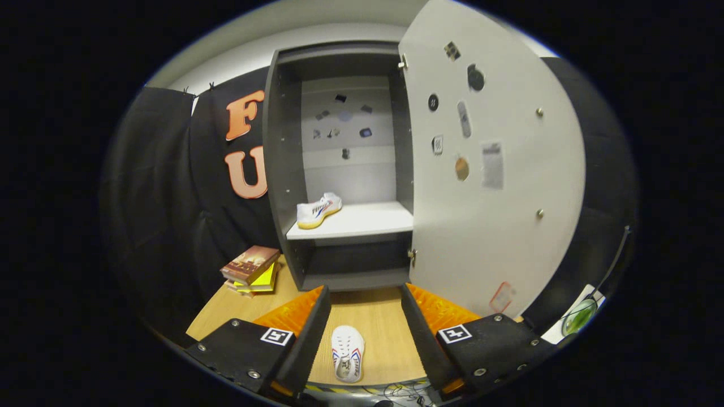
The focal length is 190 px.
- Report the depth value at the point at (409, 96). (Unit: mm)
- around 355 mm
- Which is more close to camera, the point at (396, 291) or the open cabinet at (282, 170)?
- the open cabinet at (282, 170)
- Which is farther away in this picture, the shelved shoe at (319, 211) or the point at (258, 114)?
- the point at (258, 114)
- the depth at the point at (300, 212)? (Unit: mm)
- around 450 mm
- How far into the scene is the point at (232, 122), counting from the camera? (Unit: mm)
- around 740 mm
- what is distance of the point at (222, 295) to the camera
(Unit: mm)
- around 528 mm
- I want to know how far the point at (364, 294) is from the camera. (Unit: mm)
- around 575 mm
